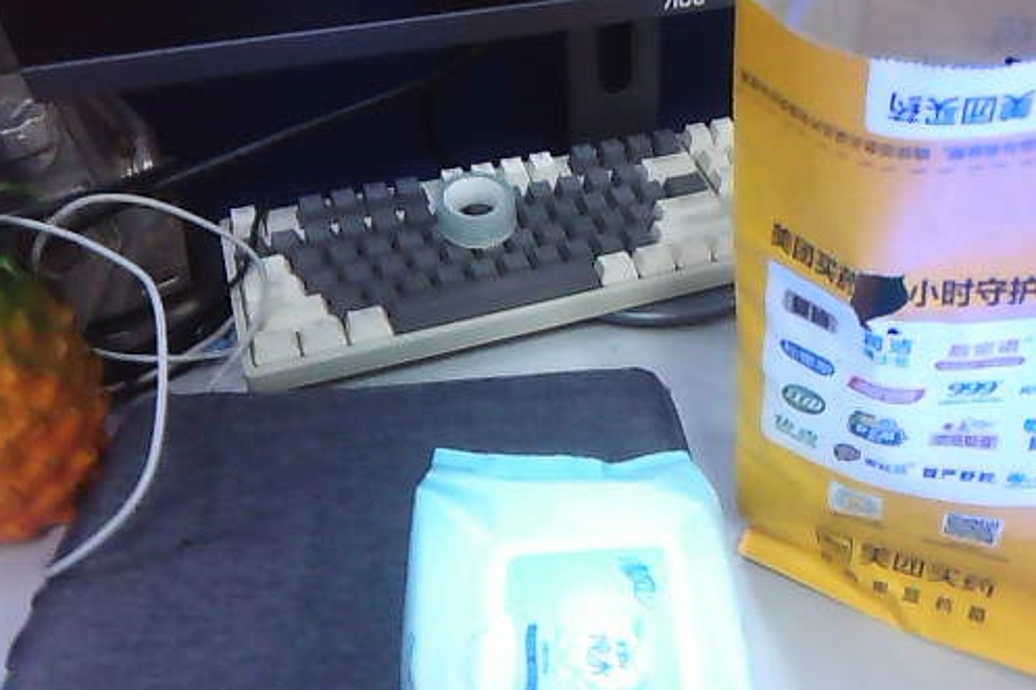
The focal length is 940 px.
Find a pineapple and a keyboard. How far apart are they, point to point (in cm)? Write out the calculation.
Pineapple: at (38, 397), depth ≈ 40.1 cm
Keyboard: at (413, 267), depth ≈ 54.5 cm
Gap across the image ≈ 14.1 cm
Depth gap = 54.5 - 40.1 = 14.4 cm
Total distance = √(gap across the image² + depth gap²) = √(14.1² + 14.4²) = 20.2 cm
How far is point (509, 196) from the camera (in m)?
0.563
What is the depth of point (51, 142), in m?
0.459
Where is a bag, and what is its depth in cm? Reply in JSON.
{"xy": [1020, 94], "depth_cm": 21.3}
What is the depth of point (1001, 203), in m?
0.235
